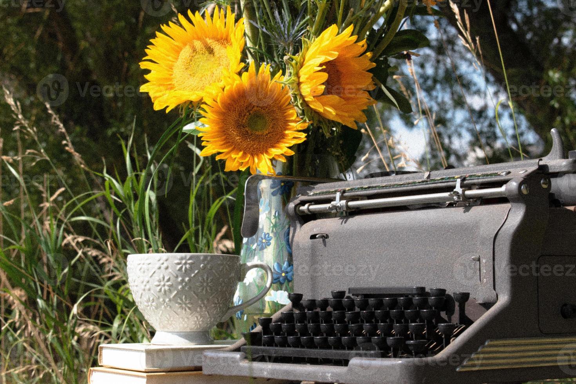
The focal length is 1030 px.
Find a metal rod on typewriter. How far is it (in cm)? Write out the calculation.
Location: (401, 201)
Endpoints: (297, 209), (505, 192)
Apparent span = sqrt((505 - 297)^2 + (209 - 192)^2) = 209 px
Actual span: about 22.3 cm
Distance from the camera = focal length * actual span / apparent span = 1030 * 22.3 / 209 = 109.9 cm
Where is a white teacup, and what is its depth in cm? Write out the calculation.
Location: (187, 292)
Endpoints: (133, 297), (270, 285)
Apparent span = sqrt((270 - 133)^2 + (297 - 285)^2) = 138 px
Actual span: about 15.5 cm
Distance from the camera = focal length * actual span / apparent span = 1030 * 15.5 / 138 = 115.7 cm
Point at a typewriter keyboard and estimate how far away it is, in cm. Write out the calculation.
Location: (360, 326)
Endpoints: (246, 340), (464, 312)
Apparent span = sqrt((464 - 246)^2 + (340 - 312)^2) = 220 px
Actual span: about 22.0 cm
Distance from the camera = focal length * actual span / apparent span = 1030 * 22.0 / 220 = 103.0 cm
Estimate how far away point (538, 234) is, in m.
1.018
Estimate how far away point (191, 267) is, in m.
1.140
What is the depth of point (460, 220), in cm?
105.7
